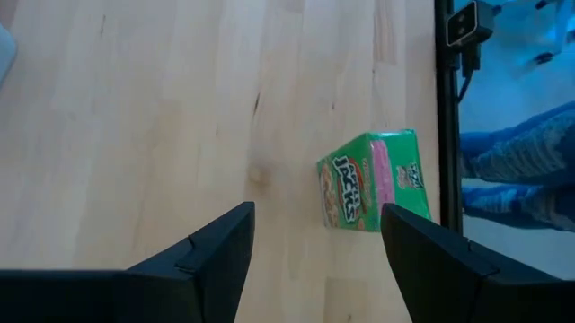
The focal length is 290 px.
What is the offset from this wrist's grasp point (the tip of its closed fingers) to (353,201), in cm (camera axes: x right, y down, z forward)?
(4.2, 1.1, 12.7)

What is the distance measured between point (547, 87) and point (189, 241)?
2167 mm

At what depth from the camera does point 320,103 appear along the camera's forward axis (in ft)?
1.103

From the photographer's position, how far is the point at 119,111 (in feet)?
0.929

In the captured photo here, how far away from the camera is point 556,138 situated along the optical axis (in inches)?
26.02

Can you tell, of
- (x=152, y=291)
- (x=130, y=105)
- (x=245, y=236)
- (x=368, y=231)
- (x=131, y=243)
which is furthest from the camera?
(x=130, y=105)

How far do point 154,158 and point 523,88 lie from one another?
1.936 m

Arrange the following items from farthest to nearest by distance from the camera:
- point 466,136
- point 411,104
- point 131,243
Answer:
point 466,136 → point 411,104 → point 131,243

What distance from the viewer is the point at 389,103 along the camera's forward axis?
36.0 centimetres

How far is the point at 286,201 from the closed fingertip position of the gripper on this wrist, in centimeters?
19.8

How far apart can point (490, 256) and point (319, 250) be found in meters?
0.250

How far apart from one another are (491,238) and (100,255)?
62.39 inches

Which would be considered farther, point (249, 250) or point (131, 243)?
point (131, 243)

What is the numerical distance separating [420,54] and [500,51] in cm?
160.7

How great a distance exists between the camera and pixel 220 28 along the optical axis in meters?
0.324

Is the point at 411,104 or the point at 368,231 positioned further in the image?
the point at 411,104

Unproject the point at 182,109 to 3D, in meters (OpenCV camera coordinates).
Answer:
(-0.110, -0.056, 0.298)

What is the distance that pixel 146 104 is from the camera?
0.953 feet

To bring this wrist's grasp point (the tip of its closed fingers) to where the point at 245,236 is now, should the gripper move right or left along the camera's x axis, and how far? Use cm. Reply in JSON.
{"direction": "left", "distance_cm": 2.4}

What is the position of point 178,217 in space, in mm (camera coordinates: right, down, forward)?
(-107, 51, 278)

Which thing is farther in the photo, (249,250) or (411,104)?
(411,104)

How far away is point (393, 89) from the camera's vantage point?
36.5 cm

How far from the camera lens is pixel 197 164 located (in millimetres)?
291

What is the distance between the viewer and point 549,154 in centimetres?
68.1

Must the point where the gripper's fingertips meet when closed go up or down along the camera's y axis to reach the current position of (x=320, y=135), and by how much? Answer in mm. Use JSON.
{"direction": "up", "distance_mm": 51}

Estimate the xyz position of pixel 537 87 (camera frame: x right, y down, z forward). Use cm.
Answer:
(136.6, -42.6, 158.7)

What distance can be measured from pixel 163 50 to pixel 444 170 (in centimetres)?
35.5
